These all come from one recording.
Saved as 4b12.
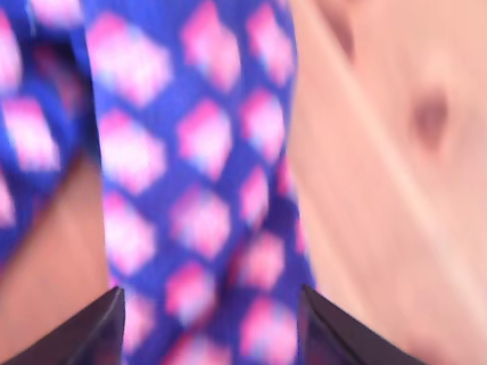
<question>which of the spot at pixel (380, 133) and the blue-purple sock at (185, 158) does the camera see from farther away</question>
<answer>the spot at pixel (380, 133)</answer>
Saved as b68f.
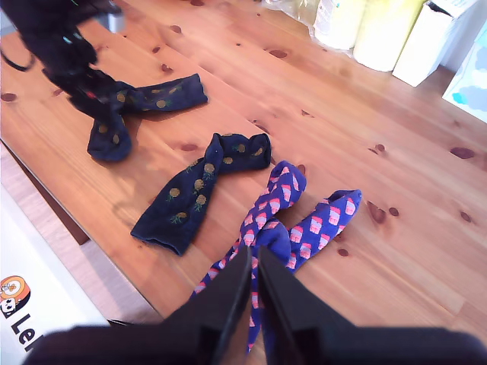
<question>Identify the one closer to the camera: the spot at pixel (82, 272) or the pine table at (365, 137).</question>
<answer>the pine table at (365, 137)</answer>
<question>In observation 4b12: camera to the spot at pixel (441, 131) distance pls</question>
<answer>approximately 235 millimetres</answer>
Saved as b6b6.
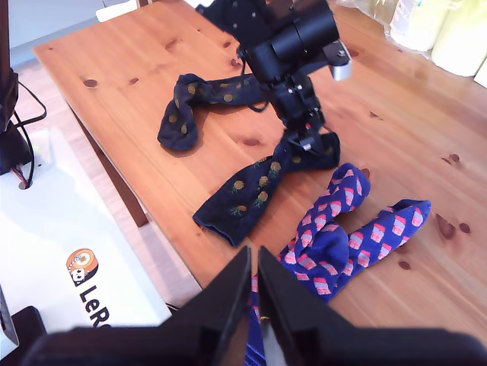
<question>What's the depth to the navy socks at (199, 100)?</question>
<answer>approximately 616 millimetres</answer>
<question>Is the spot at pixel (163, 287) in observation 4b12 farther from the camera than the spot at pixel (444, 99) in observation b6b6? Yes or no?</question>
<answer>no</answer>
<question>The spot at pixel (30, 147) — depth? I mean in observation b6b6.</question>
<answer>approximately 539 millimetres</answer>
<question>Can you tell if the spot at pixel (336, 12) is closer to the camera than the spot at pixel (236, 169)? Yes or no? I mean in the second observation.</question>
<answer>no</answer>
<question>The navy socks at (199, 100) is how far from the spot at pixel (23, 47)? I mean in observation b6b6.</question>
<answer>approximately 1821 millimetres</answer>
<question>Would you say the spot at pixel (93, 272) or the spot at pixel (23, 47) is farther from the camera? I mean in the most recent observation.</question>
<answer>the spot at pixel (23, 47)</answer>
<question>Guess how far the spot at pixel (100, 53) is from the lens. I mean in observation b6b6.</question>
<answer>approximately 739 millimetres</answer>
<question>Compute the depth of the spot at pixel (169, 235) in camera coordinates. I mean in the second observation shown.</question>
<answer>approximately 454 millimetres</answer>
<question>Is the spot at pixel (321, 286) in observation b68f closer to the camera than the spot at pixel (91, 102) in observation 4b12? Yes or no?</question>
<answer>no</answer>
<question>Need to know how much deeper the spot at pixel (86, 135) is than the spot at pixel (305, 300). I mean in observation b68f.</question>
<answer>approximately 490 millimetres</answer>
